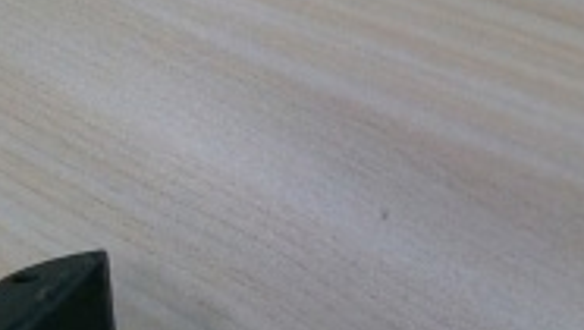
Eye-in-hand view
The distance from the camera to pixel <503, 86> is 0.12 m.
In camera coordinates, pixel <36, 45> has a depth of 0.14 m.
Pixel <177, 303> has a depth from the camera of 0.11 m.
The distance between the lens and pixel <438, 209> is 0.11 m.
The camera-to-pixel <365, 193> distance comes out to 0.11 m.
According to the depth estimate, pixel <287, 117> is 0.12 m from the camera.
